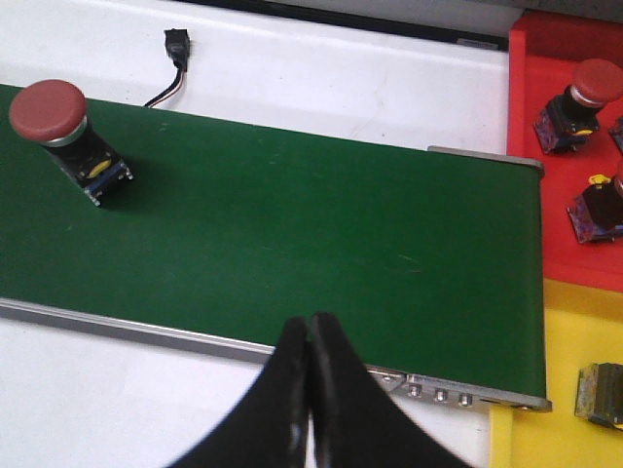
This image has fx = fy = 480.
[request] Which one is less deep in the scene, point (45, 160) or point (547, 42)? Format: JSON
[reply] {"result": "point (45, 160)"}
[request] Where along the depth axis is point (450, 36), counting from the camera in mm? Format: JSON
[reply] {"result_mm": 463}
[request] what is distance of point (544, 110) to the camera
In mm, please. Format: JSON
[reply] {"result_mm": 395}
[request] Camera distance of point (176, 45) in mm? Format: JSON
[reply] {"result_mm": 437}
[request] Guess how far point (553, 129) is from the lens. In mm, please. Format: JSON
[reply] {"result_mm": 385}
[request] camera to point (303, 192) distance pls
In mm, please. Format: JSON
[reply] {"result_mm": 313}
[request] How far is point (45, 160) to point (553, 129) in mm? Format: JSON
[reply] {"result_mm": 376}
